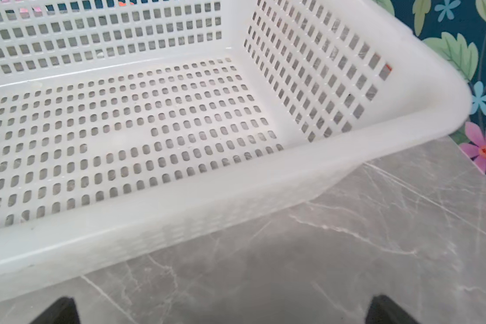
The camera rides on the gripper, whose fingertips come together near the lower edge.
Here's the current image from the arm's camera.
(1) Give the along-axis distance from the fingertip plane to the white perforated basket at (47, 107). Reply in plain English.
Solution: Approx. 18.8 centimetres.
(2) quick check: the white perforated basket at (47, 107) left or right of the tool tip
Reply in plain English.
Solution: From what I can see, left.
